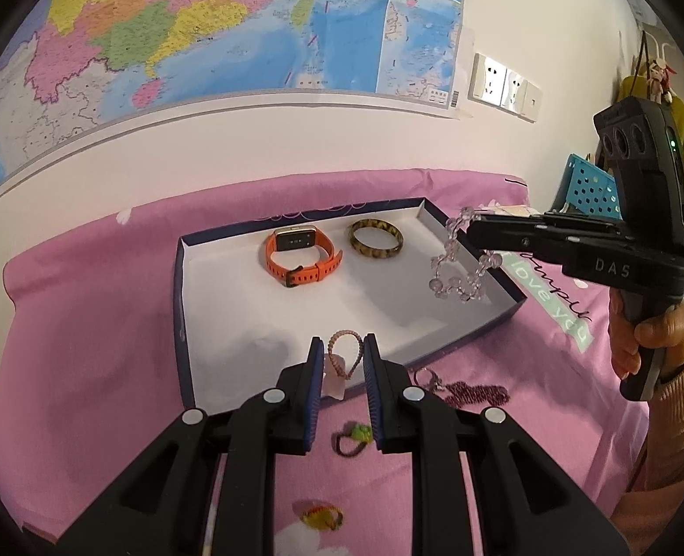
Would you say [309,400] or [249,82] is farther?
[249,82]

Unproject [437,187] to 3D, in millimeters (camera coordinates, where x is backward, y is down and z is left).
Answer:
(-418, -151, -161)

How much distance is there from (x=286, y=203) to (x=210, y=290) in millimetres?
153

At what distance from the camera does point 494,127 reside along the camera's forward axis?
405 mm

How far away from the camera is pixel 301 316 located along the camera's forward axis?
0.23 m

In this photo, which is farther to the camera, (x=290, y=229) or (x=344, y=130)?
(x=344, y=130)

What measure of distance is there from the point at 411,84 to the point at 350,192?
0.610 ft

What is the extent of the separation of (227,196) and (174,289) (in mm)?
151

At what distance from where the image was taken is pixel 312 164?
13.17 inches

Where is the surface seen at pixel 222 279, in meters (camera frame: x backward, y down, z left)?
(-0.244, 0.001, 0.115)

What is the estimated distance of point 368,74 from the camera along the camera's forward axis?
0.27m

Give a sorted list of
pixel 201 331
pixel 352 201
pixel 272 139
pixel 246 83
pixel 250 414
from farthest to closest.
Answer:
1. pixel 352 201
2. pixel 272 139
3. pixel 246 83
4. pixel 201 331
5. pixel 250 414

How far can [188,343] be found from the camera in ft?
0.62

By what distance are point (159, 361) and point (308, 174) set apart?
28.1 centimetres

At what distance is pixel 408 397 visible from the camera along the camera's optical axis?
73 mm

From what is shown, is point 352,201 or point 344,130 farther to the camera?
point 352,201

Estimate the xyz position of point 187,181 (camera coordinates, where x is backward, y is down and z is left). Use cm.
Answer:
(-27.5, -11.7, 18.7)

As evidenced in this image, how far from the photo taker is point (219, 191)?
0.965 ft

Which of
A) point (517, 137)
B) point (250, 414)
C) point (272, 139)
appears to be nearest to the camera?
point (250, 414)

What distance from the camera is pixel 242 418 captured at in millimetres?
64

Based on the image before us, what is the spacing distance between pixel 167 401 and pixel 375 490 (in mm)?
159

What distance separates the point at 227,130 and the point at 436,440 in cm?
33.3

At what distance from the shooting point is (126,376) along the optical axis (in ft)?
0.52
